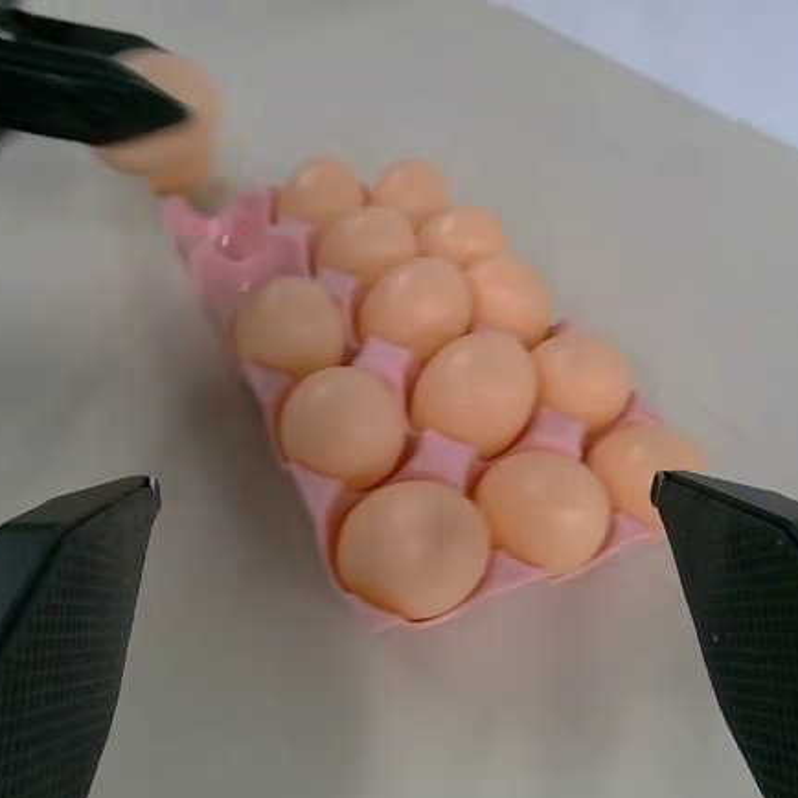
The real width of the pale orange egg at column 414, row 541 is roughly 0.04 m.
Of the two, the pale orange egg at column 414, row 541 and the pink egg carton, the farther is the pink egg carton.
